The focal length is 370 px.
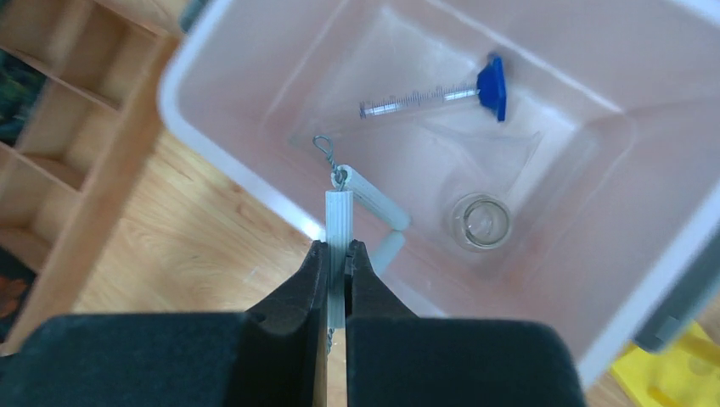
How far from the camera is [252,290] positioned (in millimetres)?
359

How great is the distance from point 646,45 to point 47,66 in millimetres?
548

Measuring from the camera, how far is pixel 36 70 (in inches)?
14.02

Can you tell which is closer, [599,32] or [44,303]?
[599,32]

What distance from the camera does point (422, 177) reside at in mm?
333

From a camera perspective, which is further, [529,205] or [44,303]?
[44,303]

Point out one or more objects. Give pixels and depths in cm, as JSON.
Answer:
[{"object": "syringe", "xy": [424, 99], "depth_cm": 33.5}]

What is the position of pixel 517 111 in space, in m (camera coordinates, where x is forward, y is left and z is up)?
(0.321, -0.142, 0.080)

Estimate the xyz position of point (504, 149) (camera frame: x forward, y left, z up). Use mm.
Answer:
(322, -131, 46)

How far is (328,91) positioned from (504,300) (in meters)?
0.24

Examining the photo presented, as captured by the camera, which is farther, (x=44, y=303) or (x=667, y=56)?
(x=44, y=303)

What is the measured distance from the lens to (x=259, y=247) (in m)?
0.36

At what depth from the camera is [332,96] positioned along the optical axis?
0.35m

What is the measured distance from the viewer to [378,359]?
31 millimetres

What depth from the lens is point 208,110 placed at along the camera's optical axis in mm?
243

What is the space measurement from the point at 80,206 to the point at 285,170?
0.723ft

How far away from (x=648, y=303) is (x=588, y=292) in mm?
33

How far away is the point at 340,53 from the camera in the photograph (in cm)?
34.7
